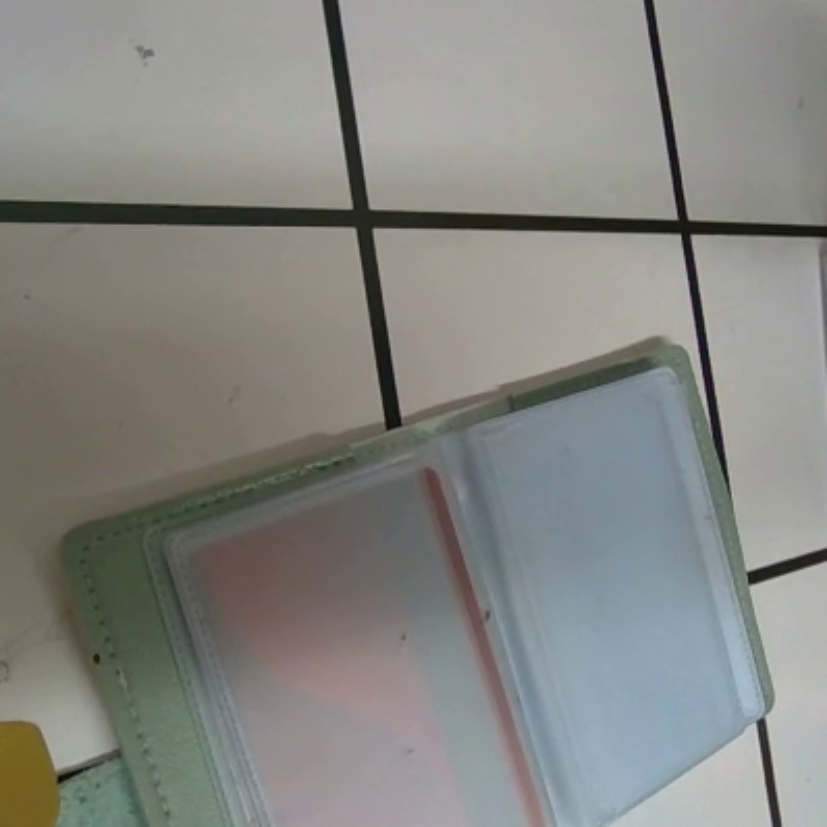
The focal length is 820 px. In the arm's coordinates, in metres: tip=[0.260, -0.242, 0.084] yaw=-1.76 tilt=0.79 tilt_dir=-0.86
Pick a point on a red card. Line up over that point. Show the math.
Red card: at (356, 688)
Going straight down, the gripper lands at: (253, 687)
Gap right in the image ≈ 0.021 m
Gap up in the image ≈ -0.001 m
Image right, in the arm's axes = (cos(yaw), sin(yaw)) = (cos(-1.76), sin(-1.76)) = (-0.188, -0.982)
Image up, in the arm's axes = (-sin(yaw), cos(yaw)) = (0.982, -0.188)
Move = gap right × image right + gap up × image up = 0.021 × (-0.188, -0.982) + (-0.001) × (0.982, -0.188) = (-0.005, -0.020) m
Goal = tip + move = (0.260, -0.242) + (-0.005, -0.020) = (0.255, -0.262) m
Length of the move = √((-0.005)² + (-0.020)²) = 0.021 m
Lined up before the move (within 0.02 m)? 0.021 ≥ 0.02, so no
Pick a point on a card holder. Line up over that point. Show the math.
Card holder: at (427, 668)
Going straight down, the gripper lands at: (253, 687)
Gap right in the image ≈ 0.037 m
Gap up in the image ≈ 0.002 m
Image right, in the arm's axes = (cos(yaw), sin(yaw)) = (cos(-1.76), sin(-1.76)) = (-0.188, -0.982)
Image up, in the arm's axes = (-sin(yaw), cos(yaw)) = (0.982, -0.188)
Move = gap right × image right + gap up × image up = 0.037 × (-0.188, -0.982) + 0.002 × (0.982, -0.188) = (-0.005, -0.037) m
Goal = tip + move = (0.260, -0.242) + (-0.005, -0.037) = (0.255, -0.279) m
Length of the move = √((-0.005)² + (-0.037)²) = 0.037 m
Lined up before the move (within 0.02 m)? 0.037 ≥ 0.02, so no
